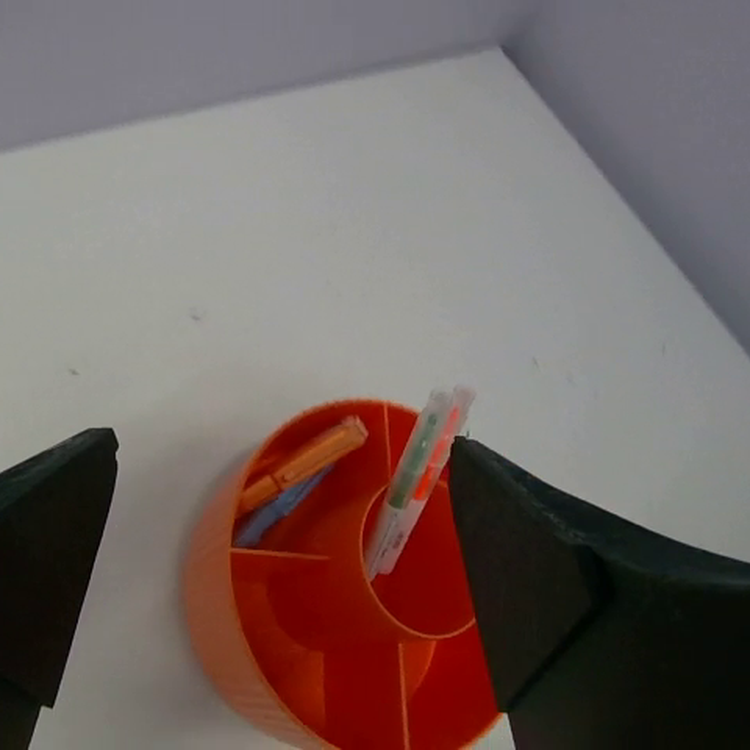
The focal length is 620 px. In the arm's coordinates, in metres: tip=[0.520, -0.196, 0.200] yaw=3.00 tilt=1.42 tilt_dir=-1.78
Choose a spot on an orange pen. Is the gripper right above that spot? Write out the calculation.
Orange pen: pixel (342, 438)
Spot straight below the gripper: (141, 584)
Offset right in the image ≈ 0.059 m
Offset up in the image ≈ 0.048 m
Image right, in the arm's axes = (cos(yaw), sin(yaw)) = (cos(3.00), sin(3.00)) = (-0.990, 0.141)
Image up, in the arm's axes = (-sin(yaw), cos(yaw)) = (-0.141, -0.990)
Move = offset right × image right + offset up × image up = 0.059 × (-0.990, 0.141) + 0.048 × (-0.141, -0.990) = (-0.065, -0.039) m
Target = tip + move = (0.520, -0.196) + (-0.065, -0.039) = (0.455, -0.235) m
Length of the move = √((-0.065)² + (-0.039)²) = 0.076 m
Lined up (within 0.02 m)? 0.076 ≥ 0.02, so no
